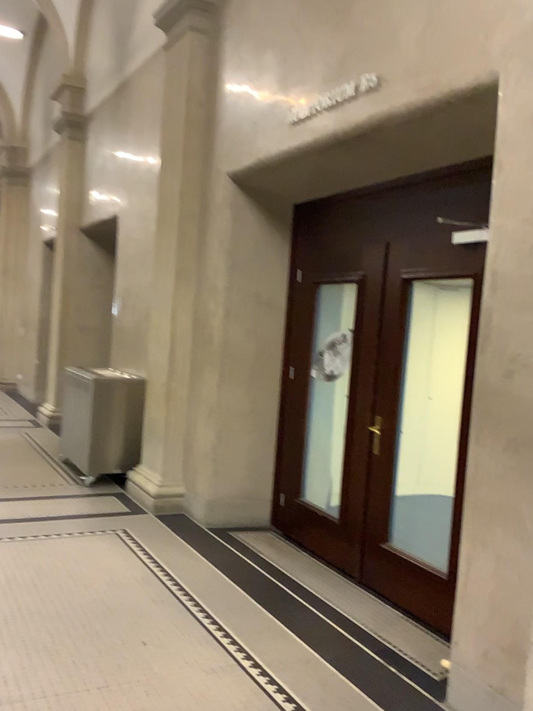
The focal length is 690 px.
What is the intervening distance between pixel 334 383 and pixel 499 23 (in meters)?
2.58

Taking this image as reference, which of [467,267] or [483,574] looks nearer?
[483,574]

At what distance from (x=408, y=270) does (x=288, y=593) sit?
2073mm

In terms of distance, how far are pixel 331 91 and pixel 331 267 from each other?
127 cm

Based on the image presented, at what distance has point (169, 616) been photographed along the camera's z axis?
367 cm

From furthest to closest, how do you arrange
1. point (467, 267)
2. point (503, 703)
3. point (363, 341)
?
point (363, 341) → point (467, 267) → point (503, 703)

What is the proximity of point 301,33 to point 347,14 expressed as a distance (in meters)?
0.52

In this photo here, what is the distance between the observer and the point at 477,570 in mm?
2872

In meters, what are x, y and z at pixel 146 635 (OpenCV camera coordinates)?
(-0.60, 1.40, 3.42)

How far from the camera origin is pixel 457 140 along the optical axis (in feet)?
11.7

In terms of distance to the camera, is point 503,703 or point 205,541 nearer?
point 503,703

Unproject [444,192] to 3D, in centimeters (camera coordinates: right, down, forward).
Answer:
(102, -93, 396)

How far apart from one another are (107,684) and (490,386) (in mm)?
2059

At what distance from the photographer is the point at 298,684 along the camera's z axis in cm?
309

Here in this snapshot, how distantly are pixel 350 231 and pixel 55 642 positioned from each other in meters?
3.13

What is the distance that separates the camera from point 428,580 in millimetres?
3964

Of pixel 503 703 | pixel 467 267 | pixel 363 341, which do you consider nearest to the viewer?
pixel 503 703

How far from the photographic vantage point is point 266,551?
4855 millimetres

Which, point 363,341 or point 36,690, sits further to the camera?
point 363,341

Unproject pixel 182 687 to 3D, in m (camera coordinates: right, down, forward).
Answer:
(-0.36, 1.44, 2.97)

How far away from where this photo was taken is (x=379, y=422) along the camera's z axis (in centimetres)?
435

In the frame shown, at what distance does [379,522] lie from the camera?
4.37 m

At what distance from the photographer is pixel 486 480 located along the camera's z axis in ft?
9.36
